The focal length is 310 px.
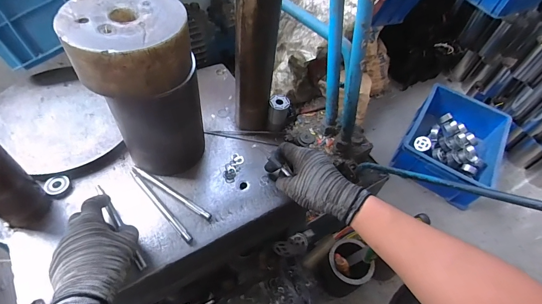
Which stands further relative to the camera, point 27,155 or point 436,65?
point 436,65

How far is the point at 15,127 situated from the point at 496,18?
1.643 metres

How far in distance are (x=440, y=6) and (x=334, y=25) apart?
1.084 metres

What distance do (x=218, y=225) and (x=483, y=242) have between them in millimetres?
959

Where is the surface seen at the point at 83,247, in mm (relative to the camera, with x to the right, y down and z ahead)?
(-222, 113, 367)

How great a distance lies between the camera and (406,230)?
1.288 feet

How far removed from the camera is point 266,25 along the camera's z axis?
433 millimetres

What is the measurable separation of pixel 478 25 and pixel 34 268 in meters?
1.687

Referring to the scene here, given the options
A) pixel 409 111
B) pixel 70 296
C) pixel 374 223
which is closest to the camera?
pixel 70 296

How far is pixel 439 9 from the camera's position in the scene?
1365 mm

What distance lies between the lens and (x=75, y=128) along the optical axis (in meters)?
0.555

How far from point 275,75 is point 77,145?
451 mm

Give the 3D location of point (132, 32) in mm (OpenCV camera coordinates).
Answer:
(-158, -137, 354)

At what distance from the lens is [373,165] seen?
0.633 meters

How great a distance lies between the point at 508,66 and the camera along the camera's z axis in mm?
1169

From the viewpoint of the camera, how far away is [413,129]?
1.146 meters

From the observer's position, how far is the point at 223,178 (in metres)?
0.541

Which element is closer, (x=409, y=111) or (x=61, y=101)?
(x=61, y=101)

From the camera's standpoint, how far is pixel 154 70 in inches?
14.38

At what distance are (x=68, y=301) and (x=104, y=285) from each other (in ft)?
0.117

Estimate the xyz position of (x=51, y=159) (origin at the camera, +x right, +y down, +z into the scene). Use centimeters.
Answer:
(-36.7, 1.2, 51.6)

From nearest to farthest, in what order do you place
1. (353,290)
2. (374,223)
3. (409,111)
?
(374,223) < (353,290) < (409,111)
